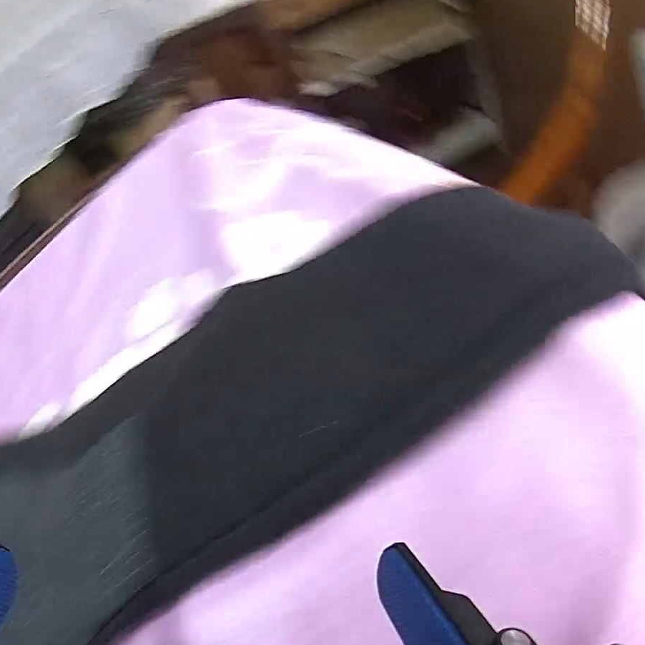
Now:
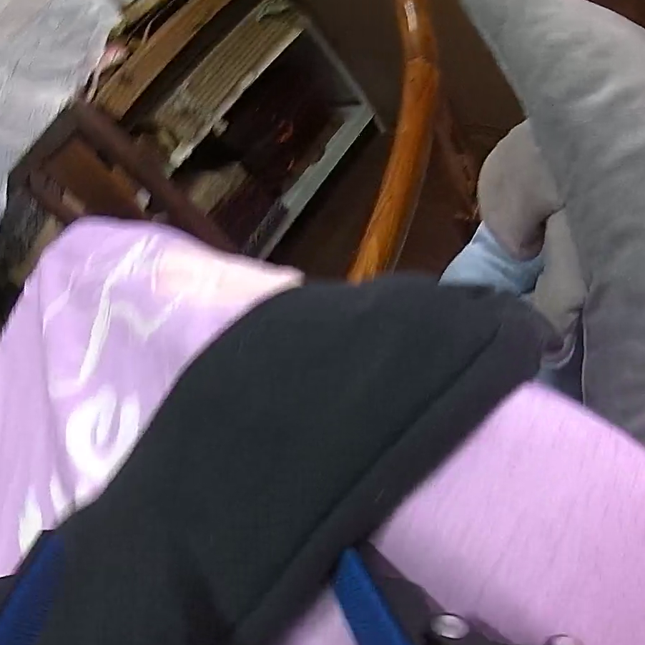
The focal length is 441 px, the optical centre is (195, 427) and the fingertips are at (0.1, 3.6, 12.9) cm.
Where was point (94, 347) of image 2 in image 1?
[260, 183]
